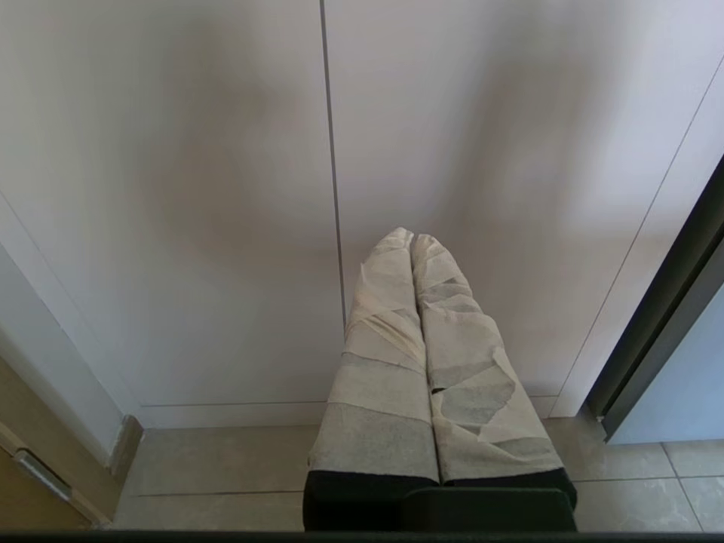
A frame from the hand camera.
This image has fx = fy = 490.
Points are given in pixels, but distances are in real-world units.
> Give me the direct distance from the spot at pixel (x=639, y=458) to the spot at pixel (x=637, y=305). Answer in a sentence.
A string stretched from the spot at pixel (x=639, y=458) to the spot at pixel (x=637, y=305) would measure 40.7 cm.
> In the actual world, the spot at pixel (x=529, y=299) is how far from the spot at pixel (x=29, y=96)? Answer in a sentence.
In the real scene, the spot at pixel (x=529, y=299) and the spot at pixel (x=29, y=96) are separated by 76.8 cm, point to point.
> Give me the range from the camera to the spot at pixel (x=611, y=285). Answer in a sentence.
The estimated depth of the spot at pixel (x=611, y=285) from the camera is 83.5 cm.
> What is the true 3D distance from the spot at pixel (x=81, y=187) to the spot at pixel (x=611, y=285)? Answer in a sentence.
The real-world distance between the spot at pixel (x=81, y=187) and the spot at pixel (x=611, y=285) is approximately 82.6 cm.
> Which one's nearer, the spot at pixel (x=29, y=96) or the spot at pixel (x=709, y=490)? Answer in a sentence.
Between the spot at pixel (x=29, y=96) and the spot at pixel (x=709, y=490), the one that comes first in depth is the spot at pixel (x=29, y=96).
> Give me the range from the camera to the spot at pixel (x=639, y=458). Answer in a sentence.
Seen from the camera, the spot at pixel (x=639, y=458) lies at a depth of 105.6 cm.
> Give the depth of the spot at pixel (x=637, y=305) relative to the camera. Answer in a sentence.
Along the camera's viewing axis, the spot at pixel (x=637, y=305) is 87.4 cm out.
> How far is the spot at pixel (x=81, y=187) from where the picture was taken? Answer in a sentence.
The spot at pixel (x=81, y=187) sits 64.9 cm from the camera.
